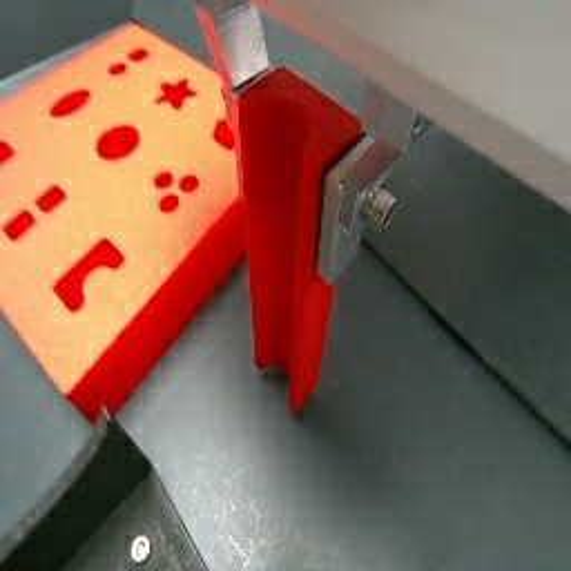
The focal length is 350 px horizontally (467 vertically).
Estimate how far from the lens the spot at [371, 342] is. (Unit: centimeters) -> 26.3 centimeters
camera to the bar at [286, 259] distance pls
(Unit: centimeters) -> 17.3 centimeters
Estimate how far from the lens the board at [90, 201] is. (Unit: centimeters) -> 25.7 centimeters
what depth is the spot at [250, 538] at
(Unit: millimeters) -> 206 millimeters
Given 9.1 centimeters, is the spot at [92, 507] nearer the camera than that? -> No
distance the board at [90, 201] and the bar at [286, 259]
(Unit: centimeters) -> 17.0 centimeters
